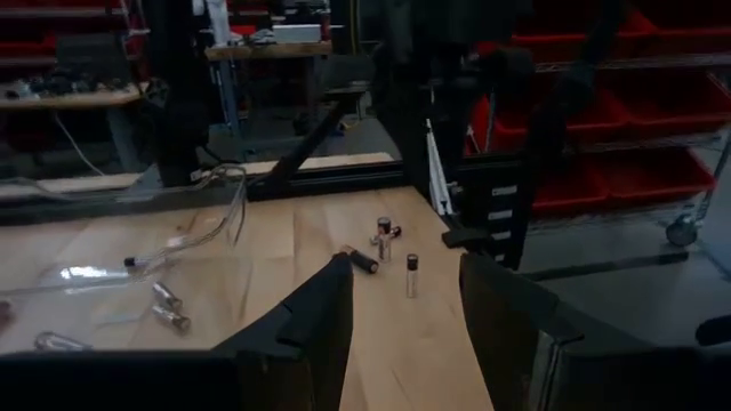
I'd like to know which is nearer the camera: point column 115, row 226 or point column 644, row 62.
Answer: Point column 115, row 226
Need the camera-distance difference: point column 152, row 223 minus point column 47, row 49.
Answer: Approx. -2.30 meters
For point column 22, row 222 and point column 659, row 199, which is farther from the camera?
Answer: Point column 659, row 199
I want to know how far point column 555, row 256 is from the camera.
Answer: Approx. 1.81 meters
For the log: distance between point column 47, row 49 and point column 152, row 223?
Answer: Approx. 3.39 meters
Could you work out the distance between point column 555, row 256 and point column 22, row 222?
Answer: Approx. 1.93 meters
